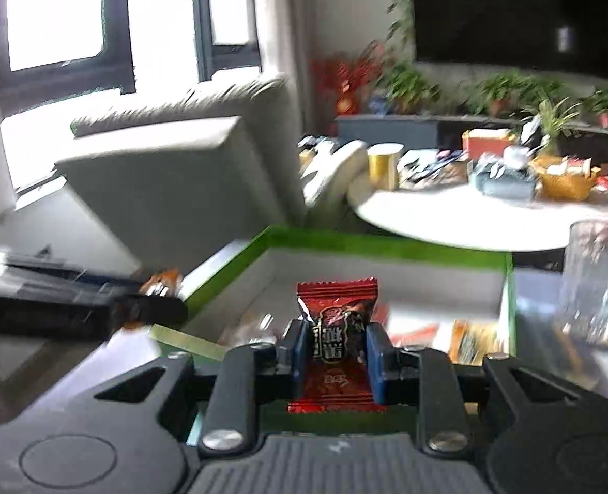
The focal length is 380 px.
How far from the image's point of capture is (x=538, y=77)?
1955 mm

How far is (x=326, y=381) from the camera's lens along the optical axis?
127mm

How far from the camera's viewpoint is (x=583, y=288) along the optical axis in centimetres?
28.5

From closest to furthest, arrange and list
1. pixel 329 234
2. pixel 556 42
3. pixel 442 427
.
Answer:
pixel 442 427 → pixel 329 234 → pixel 556 42

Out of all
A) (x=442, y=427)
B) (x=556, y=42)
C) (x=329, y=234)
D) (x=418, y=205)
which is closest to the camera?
(x=442, y=427)

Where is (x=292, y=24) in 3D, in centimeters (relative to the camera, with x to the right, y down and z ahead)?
(-10.2, -144.7, 220.0)

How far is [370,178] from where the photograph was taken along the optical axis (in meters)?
1.157

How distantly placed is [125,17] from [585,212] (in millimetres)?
1785

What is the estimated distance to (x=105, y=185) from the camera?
79.8 cm

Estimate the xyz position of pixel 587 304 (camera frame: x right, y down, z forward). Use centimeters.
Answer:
(26.4, 5.7, 28.6)

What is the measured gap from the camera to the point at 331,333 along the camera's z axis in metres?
0.132

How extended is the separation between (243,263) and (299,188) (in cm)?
44.5

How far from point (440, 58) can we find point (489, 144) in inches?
57.61

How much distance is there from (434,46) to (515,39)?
21.96 inches

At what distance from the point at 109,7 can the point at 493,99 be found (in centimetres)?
216.3

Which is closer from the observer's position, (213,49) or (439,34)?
(213,49)

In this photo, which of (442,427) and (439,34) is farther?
(439,34)

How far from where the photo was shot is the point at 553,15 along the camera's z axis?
1.731m

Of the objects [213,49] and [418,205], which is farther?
[213,49]

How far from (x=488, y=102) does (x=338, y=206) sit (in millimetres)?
1704

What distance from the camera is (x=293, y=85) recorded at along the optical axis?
7.707 feet

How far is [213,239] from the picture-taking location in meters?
0.856

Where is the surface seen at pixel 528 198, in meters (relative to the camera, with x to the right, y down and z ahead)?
(0.569, -0.122, 0.851)
